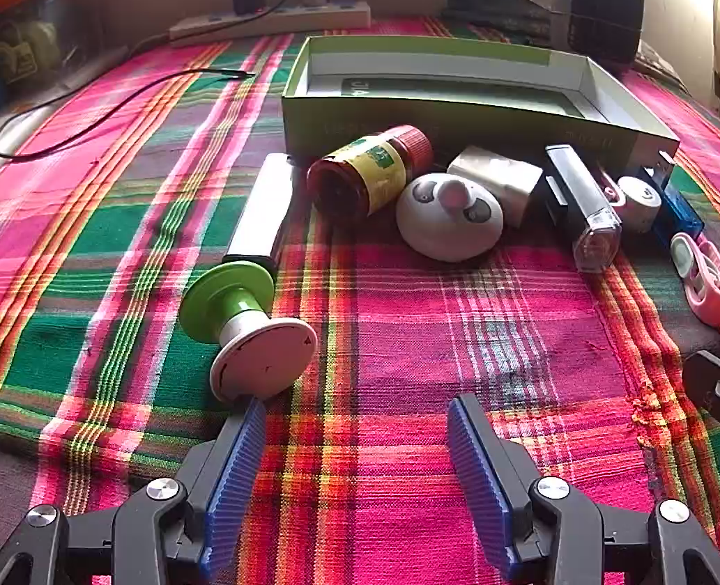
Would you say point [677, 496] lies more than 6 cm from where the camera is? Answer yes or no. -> Yes.
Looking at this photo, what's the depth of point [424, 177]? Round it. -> The camera is 18 cm from point [424, 177].
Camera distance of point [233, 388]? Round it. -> It's 11 cm away.
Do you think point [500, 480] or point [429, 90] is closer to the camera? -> point [500, 480]
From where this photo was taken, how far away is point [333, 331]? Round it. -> Looks like 15 cm.
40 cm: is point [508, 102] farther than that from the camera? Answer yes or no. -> No.
